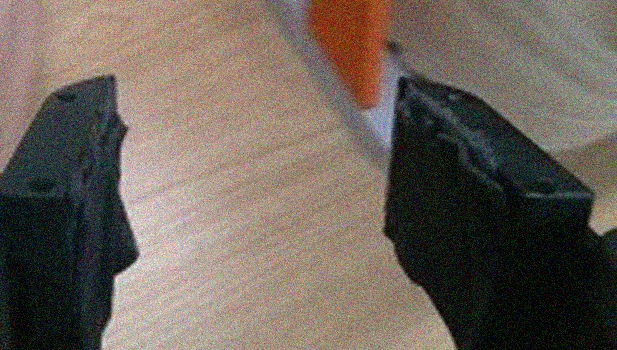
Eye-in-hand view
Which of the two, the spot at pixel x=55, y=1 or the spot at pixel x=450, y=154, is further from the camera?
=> The spot at pixel x=55, y=1.
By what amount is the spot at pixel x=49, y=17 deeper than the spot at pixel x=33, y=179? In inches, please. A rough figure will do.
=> 6 inches.
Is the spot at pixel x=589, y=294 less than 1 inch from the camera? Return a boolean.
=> False
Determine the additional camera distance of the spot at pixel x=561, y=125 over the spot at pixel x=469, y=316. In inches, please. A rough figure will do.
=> 6 inches.
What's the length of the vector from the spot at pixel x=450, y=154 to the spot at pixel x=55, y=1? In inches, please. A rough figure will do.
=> 7 inches.
